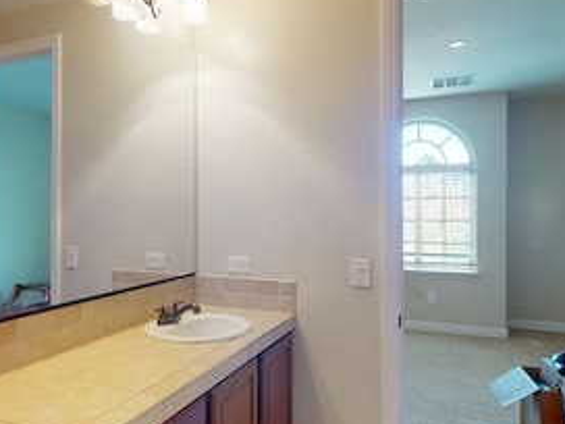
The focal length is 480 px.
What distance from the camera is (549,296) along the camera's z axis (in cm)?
590

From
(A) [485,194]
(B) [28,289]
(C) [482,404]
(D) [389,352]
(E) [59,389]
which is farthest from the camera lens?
(A) [485,194]

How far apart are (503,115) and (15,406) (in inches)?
219

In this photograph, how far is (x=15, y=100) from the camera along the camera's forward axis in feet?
4.94

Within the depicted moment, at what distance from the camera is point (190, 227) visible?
7.77 ft

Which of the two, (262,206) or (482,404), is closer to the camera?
(262,206)

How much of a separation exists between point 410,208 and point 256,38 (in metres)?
4.06

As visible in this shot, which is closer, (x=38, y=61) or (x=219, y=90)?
(x=38, y=61)

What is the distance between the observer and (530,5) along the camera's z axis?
3.38 meters

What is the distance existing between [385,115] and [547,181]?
450 centimetres

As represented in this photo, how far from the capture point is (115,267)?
6.44 ft

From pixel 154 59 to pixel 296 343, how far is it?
1.51 meters

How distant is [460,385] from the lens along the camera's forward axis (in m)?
3.96

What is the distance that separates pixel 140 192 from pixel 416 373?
3.10m

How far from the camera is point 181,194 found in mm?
2330

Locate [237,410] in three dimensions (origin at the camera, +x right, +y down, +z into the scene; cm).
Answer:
(-17, 69, 167)

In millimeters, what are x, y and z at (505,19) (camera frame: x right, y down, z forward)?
(1492, -1332, 3609)

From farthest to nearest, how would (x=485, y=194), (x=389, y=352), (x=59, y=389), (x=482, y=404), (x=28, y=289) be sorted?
(x=485, y=194) > (x=482, y=404) > (x=389, y=352) > (x=28, y=289) > (x=59, y=389)

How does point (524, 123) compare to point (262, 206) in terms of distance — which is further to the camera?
point (524, 123)

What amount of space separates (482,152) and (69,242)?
491cm

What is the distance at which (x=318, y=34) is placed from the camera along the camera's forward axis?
222 cm

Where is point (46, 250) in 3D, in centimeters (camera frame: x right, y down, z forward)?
(-88, 14, 166)

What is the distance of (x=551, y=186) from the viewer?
19.3 feet
